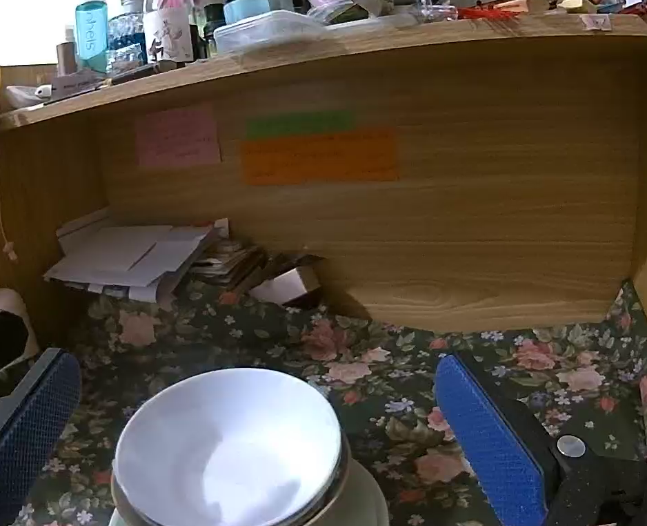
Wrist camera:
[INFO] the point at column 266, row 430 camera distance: 12.0 in
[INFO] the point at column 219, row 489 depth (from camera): 10.4 in
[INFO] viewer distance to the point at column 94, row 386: 18.3 in
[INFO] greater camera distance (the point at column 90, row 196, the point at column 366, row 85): The point at column 90, row 196
